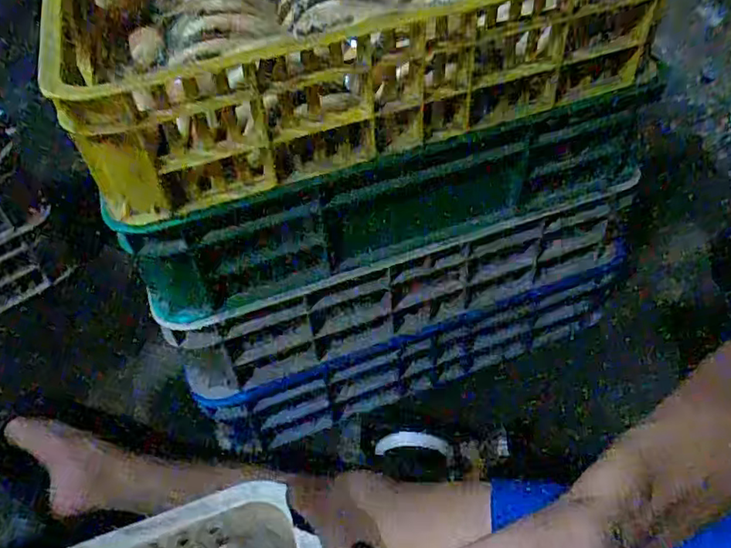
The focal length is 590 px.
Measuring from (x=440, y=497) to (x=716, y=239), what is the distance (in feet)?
1.83

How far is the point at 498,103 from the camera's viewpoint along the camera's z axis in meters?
0.59

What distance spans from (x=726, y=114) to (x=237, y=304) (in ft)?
2.04

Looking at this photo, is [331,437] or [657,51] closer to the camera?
[657,51]

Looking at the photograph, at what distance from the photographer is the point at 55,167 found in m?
0.98

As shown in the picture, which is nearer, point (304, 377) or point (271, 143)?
point (271, 143)

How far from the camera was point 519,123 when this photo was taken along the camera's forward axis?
0.61 meters

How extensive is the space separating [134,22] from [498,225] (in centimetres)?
51.5

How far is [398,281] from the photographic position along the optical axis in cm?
68.9

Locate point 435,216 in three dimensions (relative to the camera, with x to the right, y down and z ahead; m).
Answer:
(0.078, -0.065, 0.657)

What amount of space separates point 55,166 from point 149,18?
0.40m

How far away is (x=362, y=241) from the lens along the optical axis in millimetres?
639

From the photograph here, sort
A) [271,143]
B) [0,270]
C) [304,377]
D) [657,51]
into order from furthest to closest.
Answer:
[0,270]
[304,377]
[657,51]
[271,143]

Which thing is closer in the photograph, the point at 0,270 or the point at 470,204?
the point at 470,204

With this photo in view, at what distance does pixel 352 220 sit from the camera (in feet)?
2.02

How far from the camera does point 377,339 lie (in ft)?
2.45

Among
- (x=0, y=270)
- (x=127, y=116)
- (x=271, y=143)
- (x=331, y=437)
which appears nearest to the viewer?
(x=127, y=116)

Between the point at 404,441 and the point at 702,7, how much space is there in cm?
56.7

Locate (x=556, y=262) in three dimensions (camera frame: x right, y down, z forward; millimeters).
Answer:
(252, -16, 784)

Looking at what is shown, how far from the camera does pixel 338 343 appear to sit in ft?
2.38

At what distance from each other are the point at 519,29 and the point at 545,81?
0.08 meters

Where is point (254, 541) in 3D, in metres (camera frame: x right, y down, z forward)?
(-0.092, 0.220, 0.496)

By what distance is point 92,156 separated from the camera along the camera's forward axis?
49.5 centimetres
